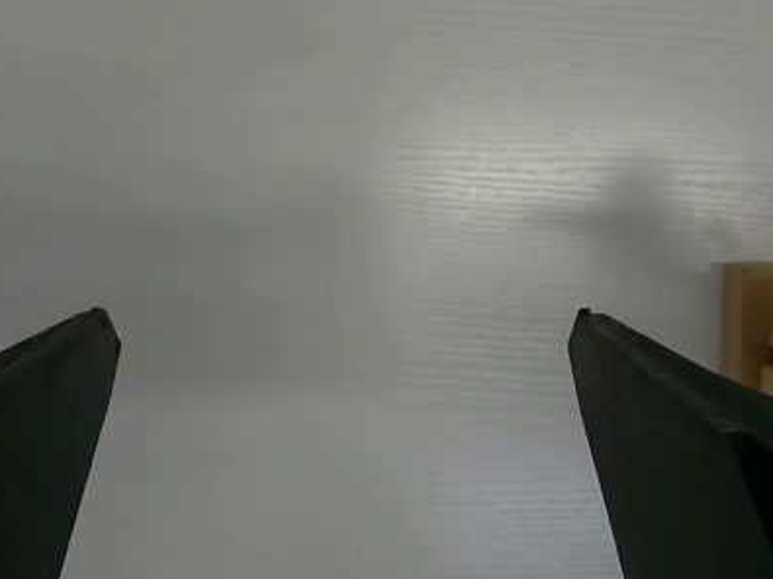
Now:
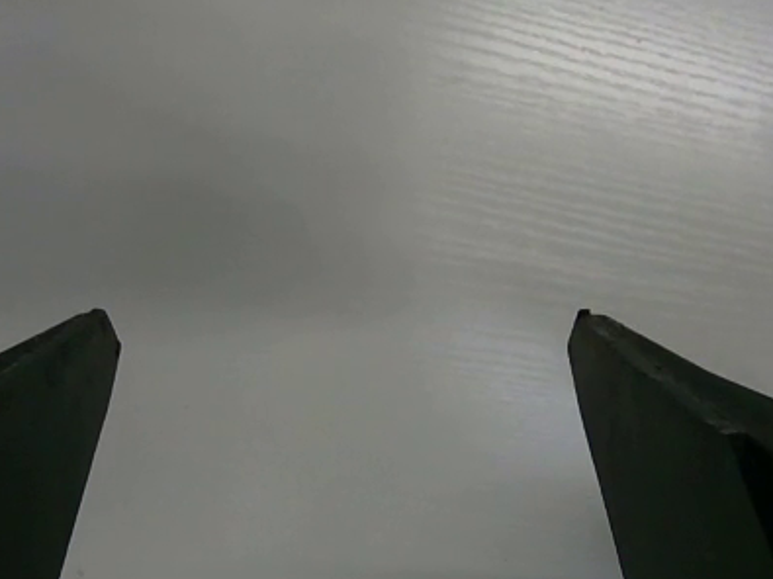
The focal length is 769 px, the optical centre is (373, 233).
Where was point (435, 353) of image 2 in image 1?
[216, 504]
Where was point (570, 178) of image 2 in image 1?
[299, 343]
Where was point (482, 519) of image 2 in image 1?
out of view
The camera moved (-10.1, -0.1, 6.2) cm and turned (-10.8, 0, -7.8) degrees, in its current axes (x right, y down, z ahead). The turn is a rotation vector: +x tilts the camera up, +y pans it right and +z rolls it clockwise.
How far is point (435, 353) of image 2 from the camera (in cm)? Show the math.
Match in image 1: (216, 504)
Lens distortion: small
With the camera's turn undone = (216, 504) rotated by (10.8, 0, 7.8) degrees = (199, 328)
Shift in x = 199 − 435 = -236 px
Pixels from centre = 199 − 373 = -174 px
Depth = (focal length × move right − pixels from centre × move ahead) / shift = (769 × (-10.1) − (-174) × 6.2) / (-236) = (-7766.9 − (-1078.8)) / (-236) = -6688.1 / (-236) = 28.3 cm
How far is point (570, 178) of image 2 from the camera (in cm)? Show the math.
Match in image 1: (299, 343)
Lens distortion: small
With the camera's turn undone = (299, 343) rotated by (10.8, 0, 7.8) degrees = (295, 187)
Shift in x = 295 − 570 = -275 px
Pixels from centre = 295 − 373 = -78 px
Depth = (focal length × move right − pixels from centre × move ahead) / shift = (769 × (-10.1) − (-78) × 6.2) / (-275) = (-7766.9 − (-483.6)) / (-275) = -7283.3 / (-275) = 26.5 cm
